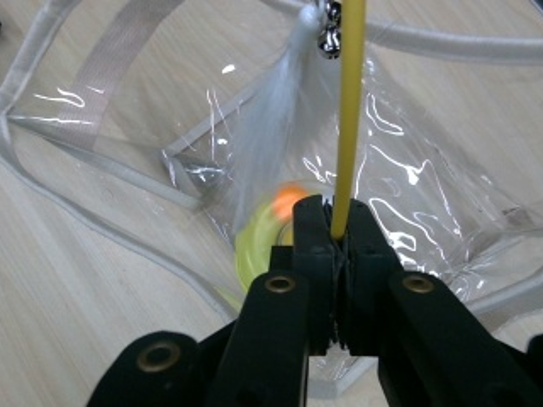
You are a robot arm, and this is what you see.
How far from the camera would you say the bag at column 146, row 128 is, in inches? Reply in plain English. Depth: 12.9in.
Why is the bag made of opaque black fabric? The bag isn't opaque black fabric; it is clear, see-through plastic with pale trim.
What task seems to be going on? Handling a yellow stick over a bag
Figure out the depth difference between the spot at pixel column 82, row 206 and the closer spot at pixel column 401, row 299
I need it in inches. Reply in plain English. The spot at pixel column 82, row 206 is farther by 10.2in.
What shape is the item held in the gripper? It is a long, thin, straight stick.
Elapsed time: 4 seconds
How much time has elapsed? 4 seconds have elapsed.
how far away is the spot at pixel column 61, row 379 from the bag at column 146, row 128
I need it in inches. Reply in plain English. Around 8.5in, point to point.
